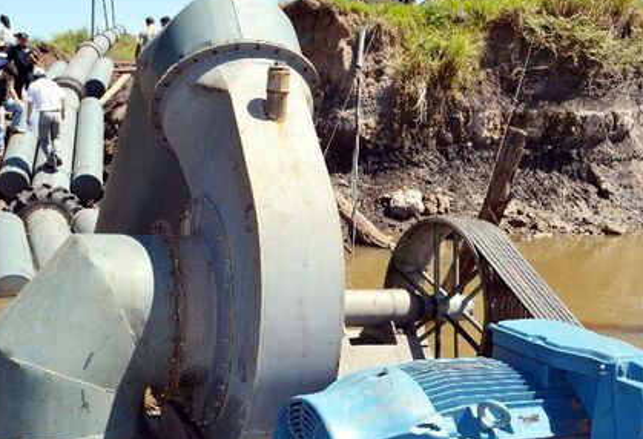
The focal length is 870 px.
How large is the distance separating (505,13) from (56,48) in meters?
11.3

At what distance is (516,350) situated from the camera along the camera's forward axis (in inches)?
107

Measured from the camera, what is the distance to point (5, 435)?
3.13 metres

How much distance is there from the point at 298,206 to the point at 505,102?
11.8 m

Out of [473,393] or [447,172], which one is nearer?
[473,393]

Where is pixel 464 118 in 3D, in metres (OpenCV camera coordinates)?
(2.27, -1.60, 14.22)

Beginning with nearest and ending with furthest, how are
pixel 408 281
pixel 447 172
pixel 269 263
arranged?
1. pixel 269 263
2. pixel 408 281
3. pixel 447 172

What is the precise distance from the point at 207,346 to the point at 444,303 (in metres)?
1.79

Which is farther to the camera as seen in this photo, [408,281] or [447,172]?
[447,172]

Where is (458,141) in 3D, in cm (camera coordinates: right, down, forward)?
(221, -125, 1438)

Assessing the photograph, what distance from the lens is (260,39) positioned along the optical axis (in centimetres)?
365

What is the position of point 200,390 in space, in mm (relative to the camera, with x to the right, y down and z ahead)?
(-488, 689, 3483)

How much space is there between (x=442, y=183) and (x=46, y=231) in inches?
257

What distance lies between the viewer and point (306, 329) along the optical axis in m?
3.07

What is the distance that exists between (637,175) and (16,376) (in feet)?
43.7

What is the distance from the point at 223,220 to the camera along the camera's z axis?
3.35m

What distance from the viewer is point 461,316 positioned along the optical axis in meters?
4.87

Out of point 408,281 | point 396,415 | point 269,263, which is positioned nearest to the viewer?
point 396,415

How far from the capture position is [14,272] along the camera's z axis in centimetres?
861

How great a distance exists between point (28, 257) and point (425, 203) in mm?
6450

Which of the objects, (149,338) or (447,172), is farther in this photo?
(447,172)

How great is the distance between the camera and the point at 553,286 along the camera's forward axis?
33.6ft

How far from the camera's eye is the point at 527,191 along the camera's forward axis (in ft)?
46.4
